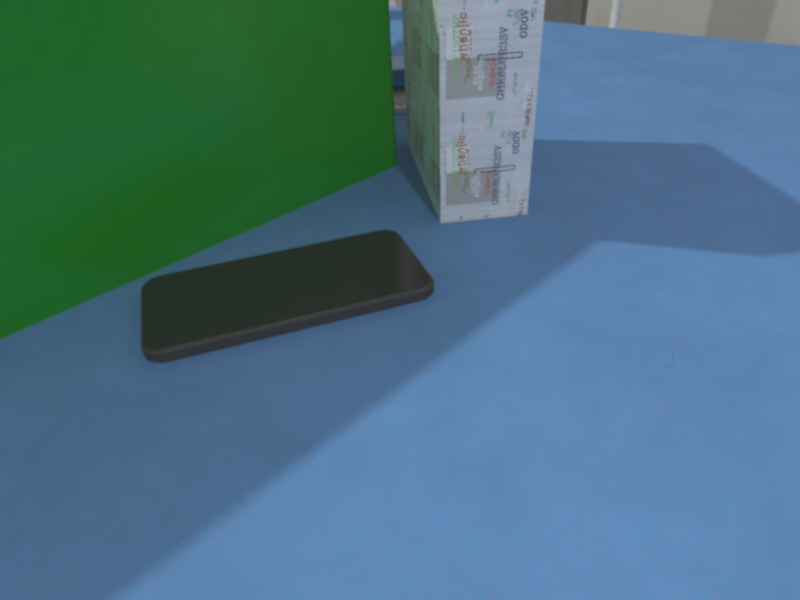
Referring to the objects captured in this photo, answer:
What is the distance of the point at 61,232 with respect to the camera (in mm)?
304

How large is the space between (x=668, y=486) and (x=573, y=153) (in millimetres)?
314

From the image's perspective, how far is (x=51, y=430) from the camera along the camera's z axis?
0.248 metres

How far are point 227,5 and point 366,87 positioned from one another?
0.376 ft

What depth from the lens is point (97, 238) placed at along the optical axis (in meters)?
0.318

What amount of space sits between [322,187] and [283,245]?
0.069m

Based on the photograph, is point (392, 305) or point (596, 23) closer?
point (392, 305)

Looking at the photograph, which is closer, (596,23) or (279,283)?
(279,283)

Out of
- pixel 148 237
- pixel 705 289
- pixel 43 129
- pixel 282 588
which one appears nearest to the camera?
pixel 282 588

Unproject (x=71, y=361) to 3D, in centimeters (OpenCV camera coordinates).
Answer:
(-15.5, 2.9, 28.5)

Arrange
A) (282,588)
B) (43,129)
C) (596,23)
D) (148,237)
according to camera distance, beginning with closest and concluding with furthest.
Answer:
(282,588) → (43,129) → (148,237) → (596,23)

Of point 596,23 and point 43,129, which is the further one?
point 596,23

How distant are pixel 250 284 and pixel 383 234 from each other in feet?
0.278

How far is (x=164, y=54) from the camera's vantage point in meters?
0.307

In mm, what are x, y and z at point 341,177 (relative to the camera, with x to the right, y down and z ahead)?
(-41, -87, 426)

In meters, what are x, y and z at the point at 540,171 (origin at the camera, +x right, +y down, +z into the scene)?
(0.103, -0.094, 0.441)

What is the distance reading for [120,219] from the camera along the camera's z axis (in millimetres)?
323

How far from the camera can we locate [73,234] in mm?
308

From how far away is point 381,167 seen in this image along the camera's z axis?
0.451 meters

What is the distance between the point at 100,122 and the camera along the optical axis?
297mm

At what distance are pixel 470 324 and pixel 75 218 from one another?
20.7 centimetres

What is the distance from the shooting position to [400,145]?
49.8cm

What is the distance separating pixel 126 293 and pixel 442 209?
0.622 feet
